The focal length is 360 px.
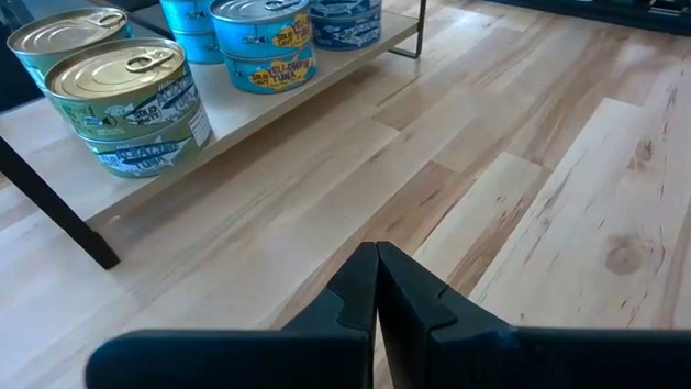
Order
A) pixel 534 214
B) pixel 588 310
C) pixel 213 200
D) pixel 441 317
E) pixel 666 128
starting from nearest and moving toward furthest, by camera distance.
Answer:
1. pixel 441 317
2. pixel 588 310
3. pixel 534 214
4. pixel 213 200
5. pixel 666 128

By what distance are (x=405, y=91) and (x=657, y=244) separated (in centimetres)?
25.9

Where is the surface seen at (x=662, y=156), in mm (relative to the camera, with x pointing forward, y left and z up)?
(298, -269, 32)

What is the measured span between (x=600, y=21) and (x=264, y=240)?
1.812 feet

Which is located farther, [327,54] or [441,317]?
[327,54]

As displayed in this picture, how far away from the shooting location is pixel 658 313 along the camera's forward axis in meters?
0.205

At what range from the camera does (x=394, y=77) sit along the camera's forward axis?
0.419 metres

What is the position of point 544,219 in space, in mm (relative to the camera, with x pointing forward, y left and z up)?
(260, -146, -18)

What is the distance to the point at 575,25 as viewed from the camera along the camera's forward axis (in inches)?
19.38

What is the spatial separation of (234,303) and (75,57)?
0.659ft

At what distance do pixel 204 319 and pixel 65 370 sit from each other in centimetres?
8.0

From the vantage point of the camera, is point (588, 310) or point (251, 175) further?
point (251, 175)

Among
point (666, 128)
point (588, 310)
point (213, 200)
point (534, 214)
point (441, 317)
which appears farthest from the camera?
point (666, 128)

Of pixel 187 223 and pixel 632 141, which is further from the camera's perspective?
pixel 632 141

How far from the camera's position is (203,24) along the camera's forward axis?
0.339 m

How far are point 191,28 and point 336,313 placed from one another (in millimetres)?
364

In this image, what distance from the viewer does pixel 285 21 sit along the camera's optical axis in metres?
0.283

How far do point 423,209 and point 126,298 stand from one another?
0.216 metres

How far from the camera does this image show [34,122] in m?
0.308

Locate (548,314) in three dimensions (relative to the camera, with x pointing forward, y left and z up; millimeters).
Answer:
(209, -121, -72)

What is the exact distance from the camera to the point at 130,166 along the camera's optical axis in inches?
9.45

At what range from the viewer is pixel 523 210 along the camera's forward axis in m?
0.267

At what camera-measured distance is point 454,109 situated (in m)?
0.366
